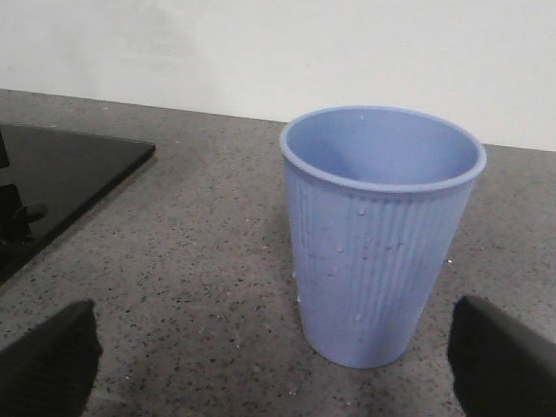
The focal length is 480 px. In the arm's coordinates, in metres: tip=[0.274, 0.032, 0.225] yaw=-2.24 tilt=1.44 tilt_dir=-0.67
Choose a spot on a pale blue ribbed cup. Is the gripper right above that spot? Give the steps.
Pale blue ribbed cup: at (388, 204)
Where the gripper would land: below the image
Offset right in the image ≈ 0.037 m
Offset up in the image ≈ 0.058 m
Image right, in the arm's axes = (cos(yaw), sin(yaw)) = (cos(-2.24), sin(-2.24)) = (-0.620, -0.784)
Image up, in the arm's axes = (-sin(yaw), cos(yaw)) = (0.784, -0.620)
Move = offset right × image right + offset up × image up = 0.037 × (-0.620, -0.784) + 0.058 × (0.784, -0.620) = (0.023, -0.065) m
New position = tip + move = (0.274, 0.032) + (0.023, -0.065) = (0.297, -0.033) m
Length of the move = √(0.023² + (-0.065)²) = 0.069 m
Lined up (within 0.02 m)? 0.069 ≥ 0.02, so no
